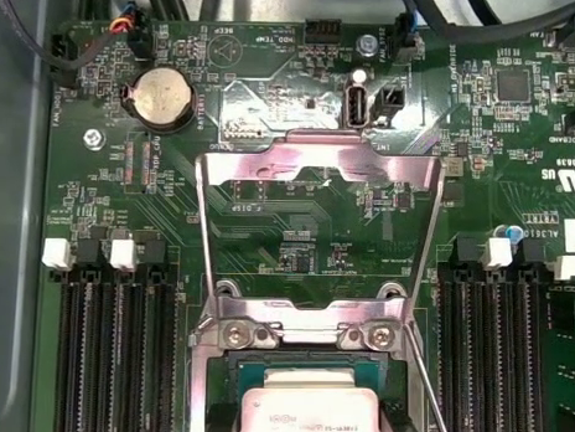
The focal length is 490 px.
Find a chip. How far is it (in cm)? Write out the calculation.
Position in the image: (511, 82)
Edges: (497, 85), (528, 85)
Apparent size = 528 - 497 = 31 px
Real size ≈ 1.1 cm
Depth = focal length × real size / apparent size = 490 × 1.1 / 31 = 17.4 cm
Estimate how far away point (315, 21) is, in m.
0.171
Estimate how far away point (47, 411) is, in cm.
15.7
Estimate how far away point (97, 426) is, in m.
0.157
